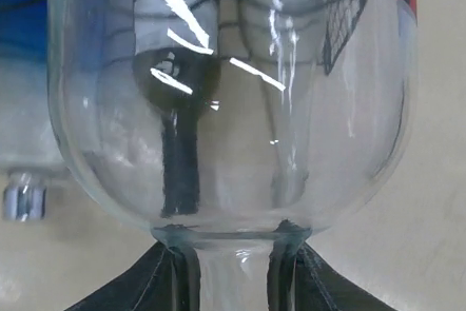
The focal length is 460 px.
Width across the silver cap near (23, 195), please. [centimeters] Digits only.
3.0

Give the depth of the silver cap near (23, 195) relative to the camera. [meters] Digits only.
0.313

